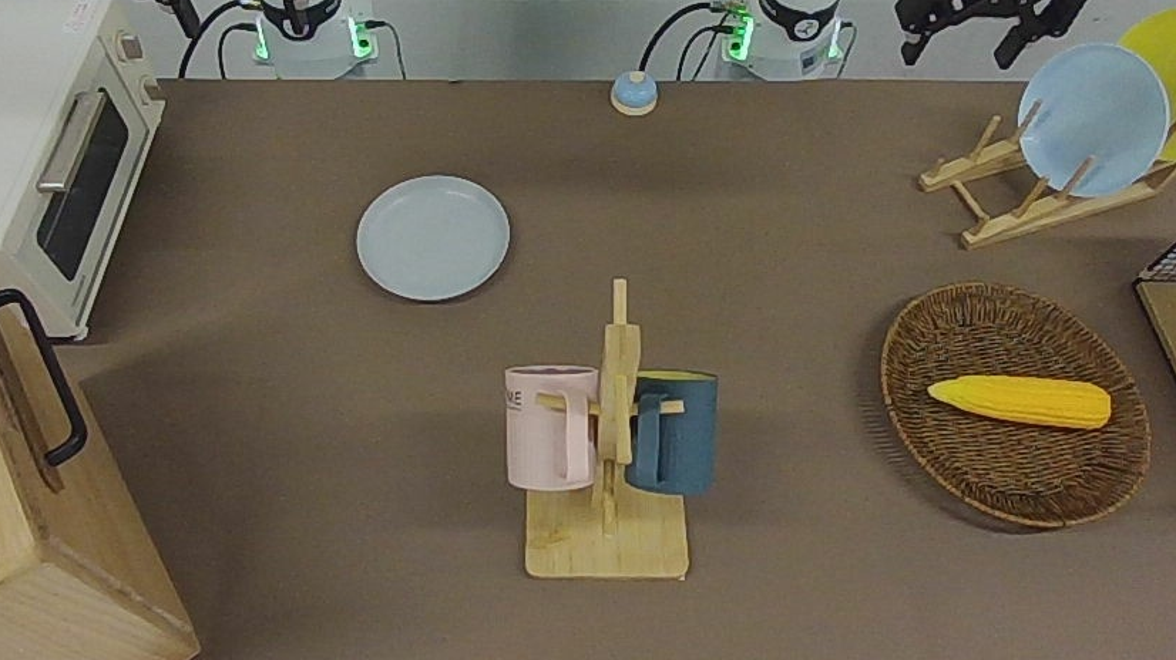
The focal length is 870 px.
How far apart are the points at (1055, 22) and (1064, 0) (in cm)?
2.1
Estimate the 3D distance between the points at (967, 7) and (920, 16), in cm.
3.7
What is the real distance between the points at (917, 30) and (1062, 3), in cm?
12.0
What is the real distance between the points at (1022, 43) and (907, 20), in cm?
12.1
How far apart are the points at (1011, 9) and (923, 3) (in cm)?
8.2
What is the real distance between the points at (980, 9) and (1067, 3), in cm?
7.8
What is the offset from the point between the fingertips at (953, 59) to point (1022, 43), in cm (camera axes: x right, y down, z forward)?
5.0, -0.8, -2.9
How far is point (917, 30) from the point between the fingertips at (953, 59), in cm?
7.1
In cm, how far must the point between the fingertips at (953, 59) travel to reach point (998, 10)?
7.1
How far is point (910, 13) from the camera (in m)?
0.744
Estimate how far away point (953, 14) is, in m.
0.741
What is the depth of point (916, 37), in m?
0.771
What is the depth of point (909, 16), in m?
0.744
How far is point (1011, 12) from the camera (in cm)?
74.5
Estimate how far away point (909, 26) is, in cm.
75.1
